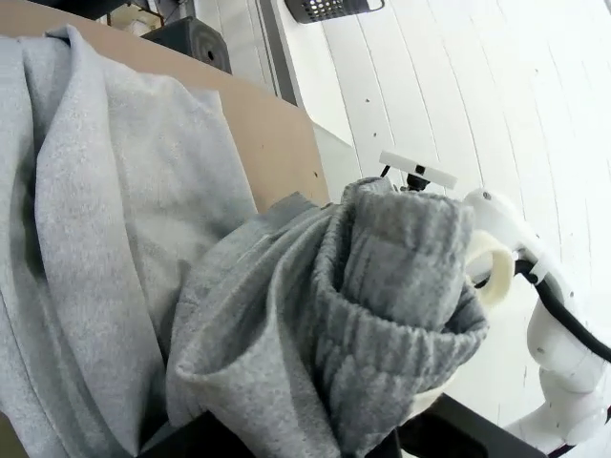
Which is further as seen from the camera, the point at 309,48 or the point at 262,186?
the point at 309,48

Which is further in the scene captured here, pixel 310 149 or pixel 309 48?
pixel 309 48

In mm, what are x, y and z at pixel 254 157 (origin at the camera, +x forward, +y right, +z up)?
(430, -64, 96)

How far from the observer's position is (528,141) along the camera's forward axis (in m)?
1.384

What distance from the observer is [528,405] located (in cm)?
157.7

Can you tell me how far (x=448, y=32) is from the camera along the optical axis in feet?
4.464

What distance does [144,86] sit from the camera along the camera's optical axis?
9.15 inches

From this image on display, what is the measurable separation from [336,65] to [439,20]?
57.1 centimetres

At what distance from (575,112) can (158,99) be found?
6.114 ft

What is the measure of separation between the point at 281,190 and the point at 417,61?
132.5 centimetres

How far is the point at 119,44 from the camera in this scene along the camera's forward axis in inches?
8.68

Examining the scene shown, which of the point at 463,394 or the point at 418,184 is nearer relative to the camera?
the point at 418,184

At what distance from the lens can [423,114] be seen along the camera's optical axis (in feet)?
4.856

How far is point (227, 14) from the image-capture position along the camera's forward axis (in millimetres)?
1633

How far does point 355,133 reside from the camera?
156.9 centimetres

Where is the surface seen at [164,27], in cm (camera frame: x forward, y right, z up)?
(88.1, -43.8, 64.3)

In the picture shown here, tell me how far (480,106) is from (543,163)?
1.408 ft
